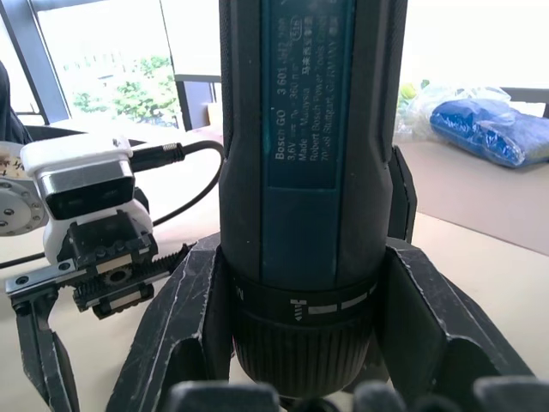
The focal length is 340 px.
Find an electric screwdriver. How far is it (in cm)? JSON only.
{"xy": [311, 66], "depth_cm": 5.9}
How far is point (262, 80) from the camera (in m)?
0.061
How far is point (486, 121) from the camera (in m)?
0.452
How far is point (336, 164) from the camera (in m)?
0.062
